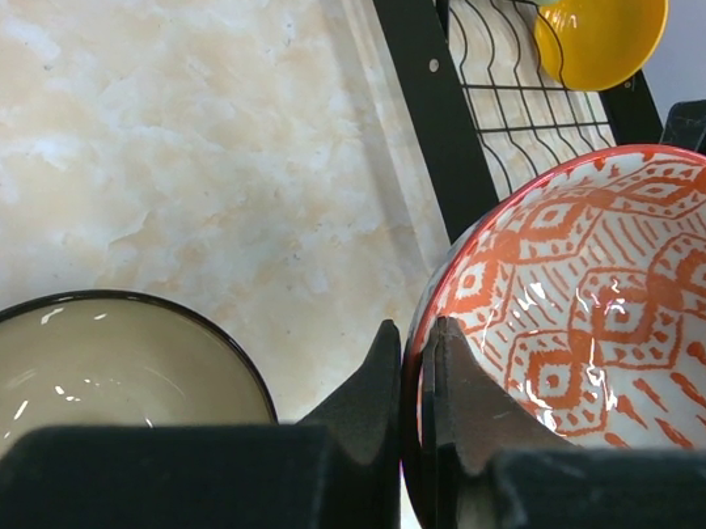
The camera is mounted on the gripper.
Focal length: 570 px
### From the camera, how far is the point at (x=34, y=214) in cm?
27.6 centimeters

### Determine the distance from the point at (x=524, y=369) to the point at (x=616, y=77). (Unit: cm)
41.9 centimeters

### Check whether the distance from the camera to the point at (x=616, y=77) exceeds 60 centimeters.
No

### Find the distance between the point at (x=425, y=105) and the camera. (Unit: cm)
37.3 centimeters

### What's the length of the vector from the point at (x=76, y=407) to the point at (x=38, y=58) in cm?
17.0 centimeters

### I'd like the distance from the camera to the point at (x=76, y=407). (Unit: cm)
25.7 centimeters

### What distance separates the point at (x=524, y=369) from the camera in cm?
16.3 centimeters

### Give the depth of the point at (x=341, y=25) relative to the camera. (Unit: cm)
41.0 centimeters

